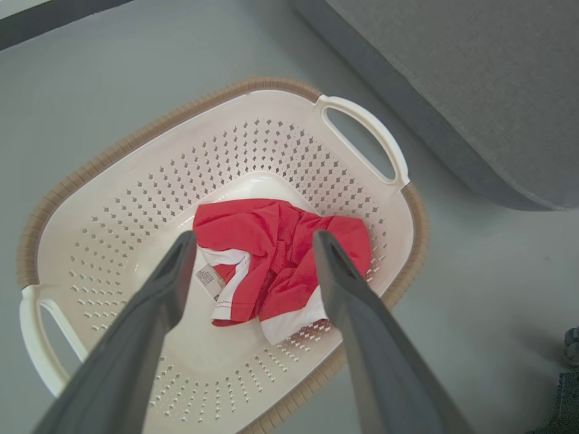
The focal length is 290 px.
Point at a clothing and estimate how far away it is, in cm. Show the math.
Location: (254, 231)
Edges: (277, 200), (291, 334)
Span in pixels = √((291 − 277)² + (334 − 200)²) = 135 px
Real span ≈ 14.8 cm
Distance = focal length × real span ÷ span in pixels = 290 × 14.8 ÷ 135 = 31.8 cm
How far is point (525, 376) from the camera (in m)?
0.371
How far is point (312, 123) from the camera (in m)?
0.293
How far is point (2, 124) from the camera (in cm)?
36.4
